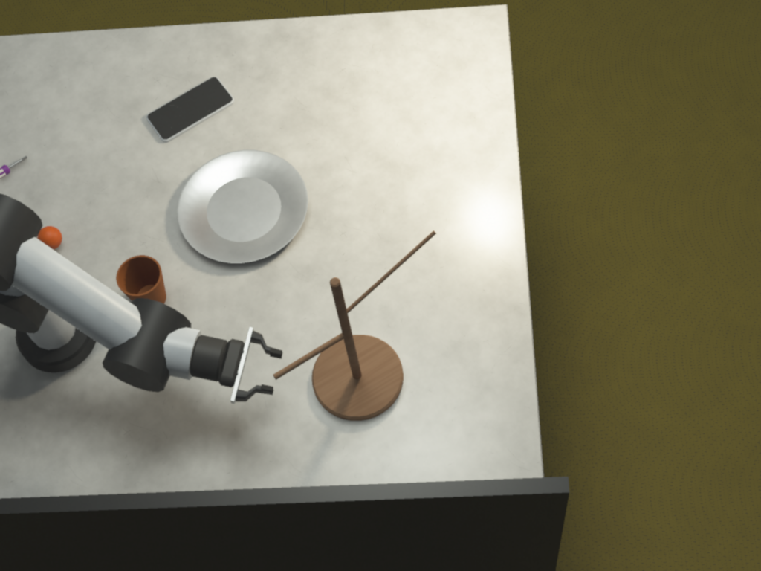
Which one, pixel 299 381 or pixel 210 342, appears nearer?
pixel 210 342

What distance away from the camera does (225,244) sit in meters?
2.046

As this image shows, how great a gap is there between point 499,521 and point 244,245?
68.5 cm

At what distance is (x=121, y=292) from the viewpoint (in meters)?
2.030

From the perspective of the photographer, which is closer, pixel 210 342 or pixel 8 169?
pixel 210 342

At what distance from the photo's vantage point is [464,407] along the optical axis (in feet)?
6.205

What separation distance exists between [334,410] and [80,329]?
0.398 meters

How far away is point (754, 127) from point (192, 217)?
1.664m

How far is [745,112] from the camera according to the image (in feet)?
10.356

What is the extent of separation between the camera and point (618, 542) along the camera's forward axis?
2681mm

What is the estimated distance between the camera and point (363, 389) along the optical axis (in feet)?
6.244

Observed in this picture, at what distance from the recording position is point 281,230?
2.047 meters

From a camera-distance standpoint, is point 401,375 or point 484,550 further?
point 401,375

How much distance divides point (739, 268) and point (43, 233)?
167.1 centimetres

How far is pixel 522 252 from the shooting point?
78.98 inches

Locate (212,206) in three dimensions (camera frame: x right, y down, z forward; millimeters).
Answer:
(-281, -132, 2087)

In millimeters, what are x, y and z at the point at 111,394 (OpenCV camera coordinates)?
(-419, 170, 1947)
